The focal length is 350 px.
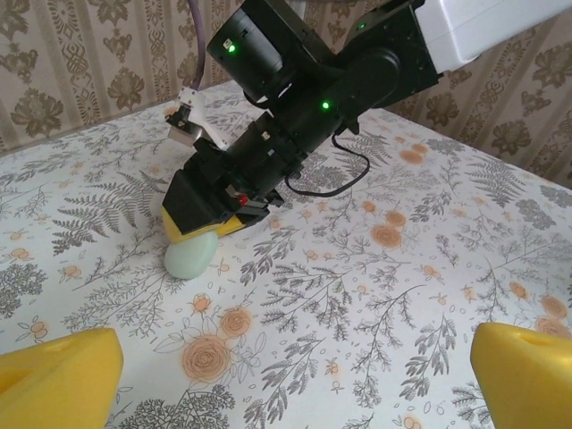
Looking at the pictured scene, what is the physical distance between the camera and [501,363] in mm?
79

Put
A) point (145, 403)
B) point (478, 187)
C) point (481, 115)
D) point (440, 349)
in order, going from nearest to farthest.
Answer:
1. point (145, 403)
2. point (440, 349)
3. point (478, 187)
4. point (481, 115)

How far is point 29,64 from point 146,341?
0.41 m

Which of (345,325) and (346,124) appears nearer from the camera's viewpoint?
(346,124)

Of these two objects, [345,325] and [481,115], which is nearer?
[345,325]

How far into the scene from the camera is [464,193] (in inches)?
21.17

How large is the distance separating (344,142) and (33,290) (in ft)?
1.57

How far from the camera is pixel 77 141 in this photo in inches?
19.59

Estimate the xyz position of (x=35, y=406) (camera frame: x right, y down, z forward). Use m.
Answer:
(-0.047, 0.036, 0.064)

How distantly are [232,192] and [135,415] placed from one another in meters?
0.19

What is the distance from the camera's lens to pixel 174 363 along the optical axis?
29.0 centimetres

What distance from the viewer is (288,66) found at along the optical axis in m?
0.27

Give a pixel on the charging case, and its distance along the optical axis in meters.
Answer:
(190, 259), 0.341 meters

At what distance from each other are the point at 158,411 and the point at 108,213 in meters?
0.23

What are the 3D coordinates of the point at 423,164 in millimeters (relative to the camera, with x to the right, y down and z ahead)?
(226, -84, 585)

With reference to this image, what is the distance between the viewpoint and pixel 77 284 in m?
0.33

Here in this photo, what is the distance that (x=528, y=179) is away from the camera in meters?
0.60

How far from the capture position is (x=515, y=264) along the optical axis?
0.44 metres
